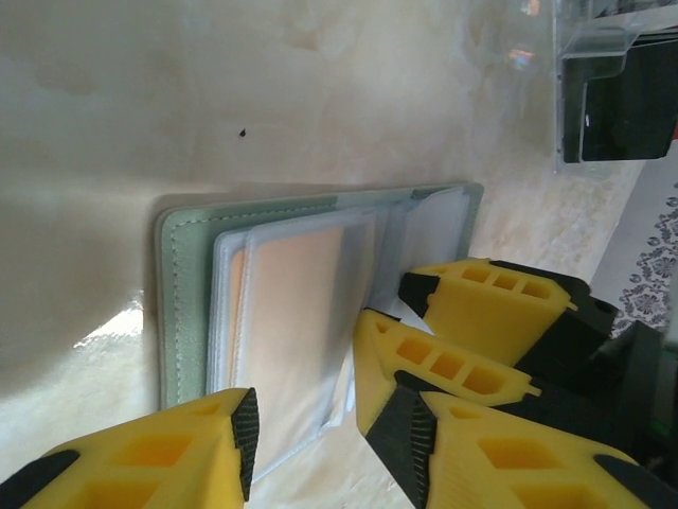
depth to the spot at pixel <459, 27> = 14.9 centimetres.
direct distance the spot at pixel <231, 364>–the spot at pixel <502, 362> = 10.8 centimetres.
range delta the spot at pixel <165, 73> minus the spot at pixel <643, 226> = -51.6 centimetres.
